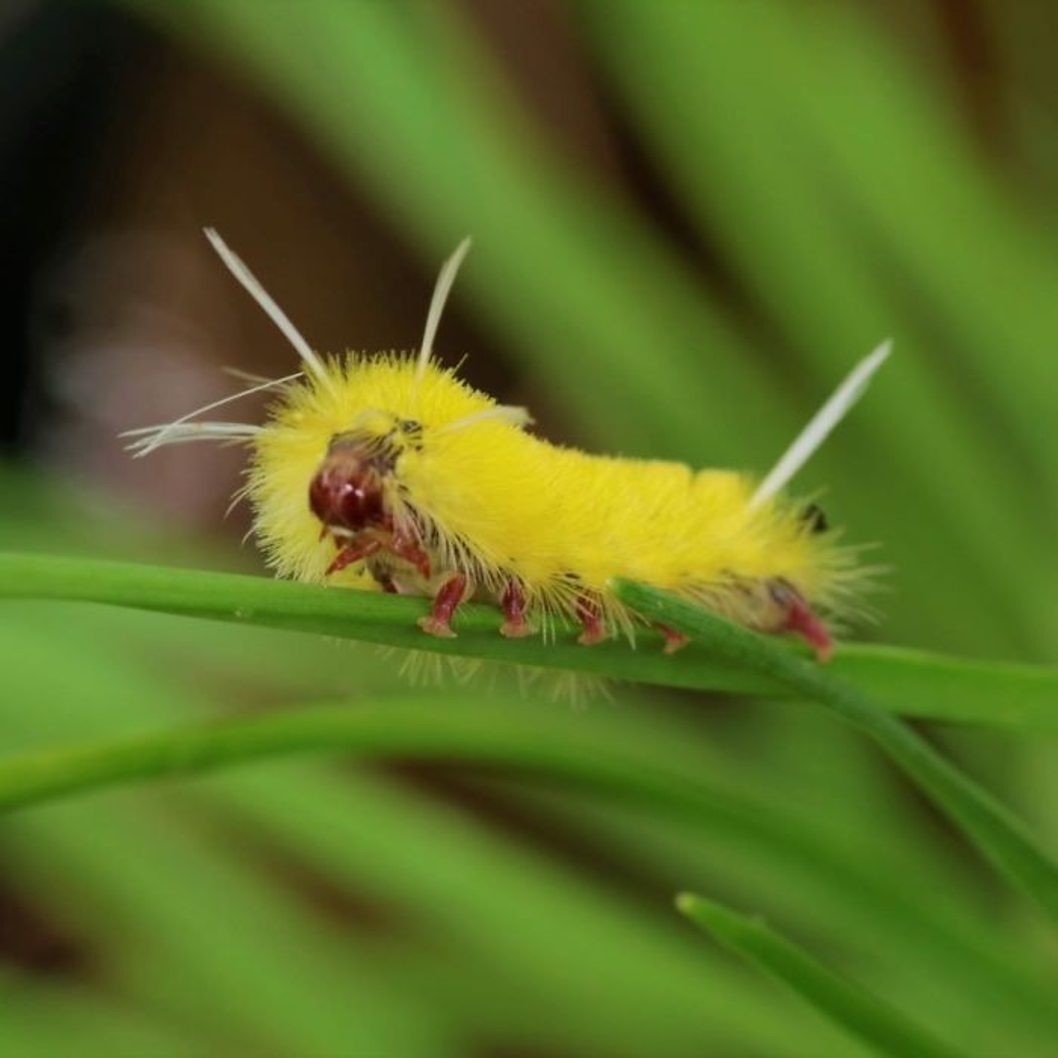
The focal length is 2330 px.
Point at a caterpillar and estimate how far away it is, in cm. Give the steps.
Pixel: (513, 501)
Opposite edges: (126, 434), (863, 579)
Apparent size = √((863 - 126)² + (579 - 434)²) = 751 px
True size ≈ 3.0 cm
Distance from the camera = focal length · true size / apparent size = 2330 · 3.0 / 751 = 9.3 cm
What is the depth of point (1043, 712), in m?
0.09
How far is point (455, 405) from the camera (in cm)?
9.4
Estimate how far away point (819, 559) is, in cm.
11.0
